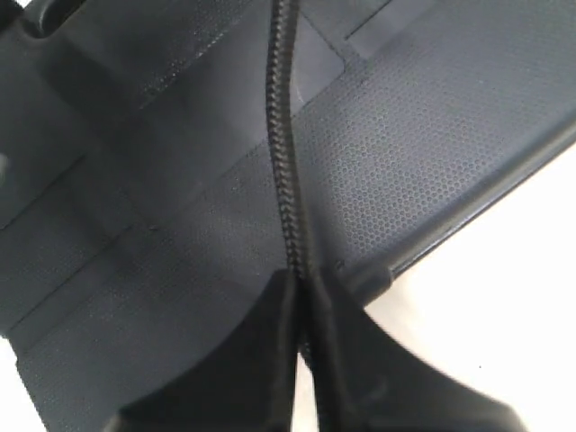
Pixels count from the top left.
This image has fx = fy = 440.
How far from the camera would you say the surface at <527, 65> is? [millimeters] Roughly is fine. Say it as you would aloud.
One hundred forty-five millimetres.
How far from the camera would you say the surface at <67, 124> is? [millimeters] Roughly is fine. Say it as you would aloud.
One hundred eighty-eight millimetres.
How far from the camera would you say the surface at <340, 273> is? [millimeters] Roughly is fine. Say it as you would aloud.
One hundred fifty-one millimetres.
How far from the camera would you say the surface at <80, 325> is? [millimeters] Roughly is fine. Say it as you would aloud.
One hundred seventy-three millimetres.
